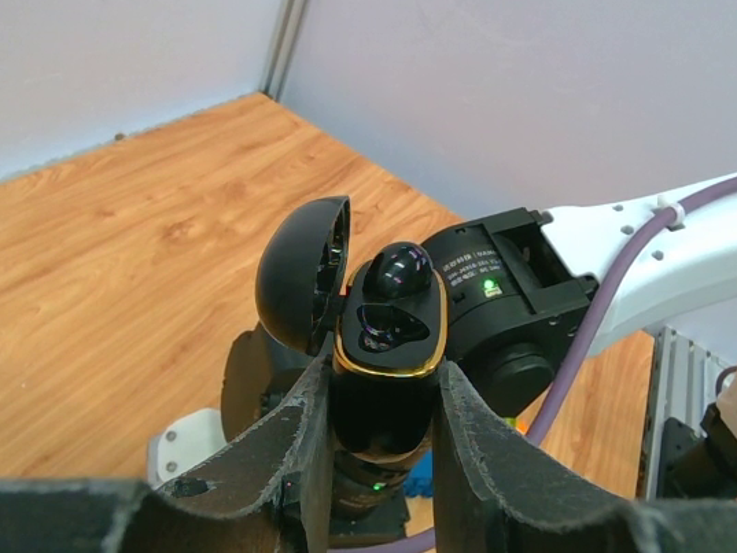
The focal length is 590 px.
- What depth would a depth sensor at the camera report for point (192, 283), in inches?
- 23.5 inches
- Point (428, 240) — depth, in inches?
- 11.3 inches
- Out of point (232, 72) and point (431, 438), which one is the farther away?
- point (232, 72)
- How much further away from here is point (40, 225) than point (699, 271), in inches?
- 12.3 inches
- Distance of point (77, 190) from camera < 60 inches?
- yes
